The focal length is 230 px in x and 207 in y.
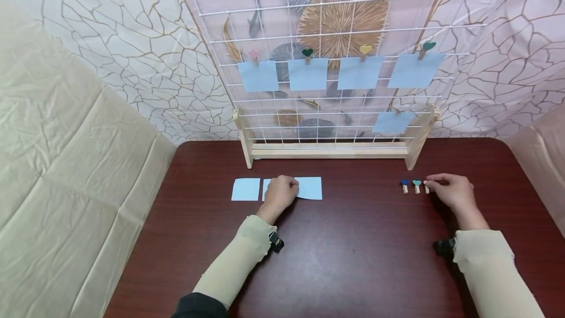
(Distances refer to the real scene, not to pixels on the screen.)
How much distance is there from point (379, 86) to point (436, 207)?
0.353 meters

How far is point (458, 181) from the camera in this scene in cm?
52.2

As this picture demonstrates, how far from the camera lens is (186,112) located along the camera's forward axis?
25.26 inches

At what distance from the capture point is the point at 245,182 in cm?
67.2

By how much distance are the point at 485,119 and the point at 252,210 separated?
2.129 feet

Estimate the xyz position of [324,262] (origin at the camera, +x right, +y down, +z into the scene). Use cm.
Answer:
(9.6, 26.1, 52.1)

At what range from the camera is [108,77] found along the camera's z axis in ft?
1.731

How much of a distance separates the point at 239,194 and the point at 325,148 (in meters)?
0.289

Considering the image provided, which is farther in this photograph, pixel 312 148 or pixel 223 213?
pixel 312 148

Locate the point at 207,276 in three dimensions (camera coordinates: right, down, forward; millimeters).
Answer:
(-139, 241, 422)

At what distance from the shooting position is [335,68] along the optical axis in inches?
18.56

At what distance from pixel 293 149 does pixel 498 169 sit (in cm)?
52.1

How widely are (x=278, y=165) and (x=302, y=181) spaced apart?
0.327 ft

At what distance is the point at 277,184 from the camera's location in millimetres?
558

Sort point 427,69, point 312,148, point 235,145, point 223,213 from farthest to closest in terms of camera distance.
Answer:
point 235,145 > point 312,148 > point 223,213 > point 427,69

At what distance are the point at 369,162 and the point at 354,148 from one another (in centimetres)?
6.5

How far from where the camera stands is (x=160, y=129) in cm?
71.8

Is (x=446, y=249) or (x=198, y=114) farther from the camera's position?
(x=198, y=114)

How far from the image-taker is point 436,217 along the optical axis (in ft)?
1.818

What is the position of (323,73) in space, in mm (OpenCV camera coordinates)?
(81, -188, 465)

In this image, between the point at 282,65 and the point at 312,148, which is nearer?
the point at 282,65

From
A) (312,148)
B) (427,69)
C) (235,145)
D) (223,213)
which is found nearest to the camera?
(427,69)

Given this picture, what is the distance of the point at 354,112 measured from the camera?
1.944 ft
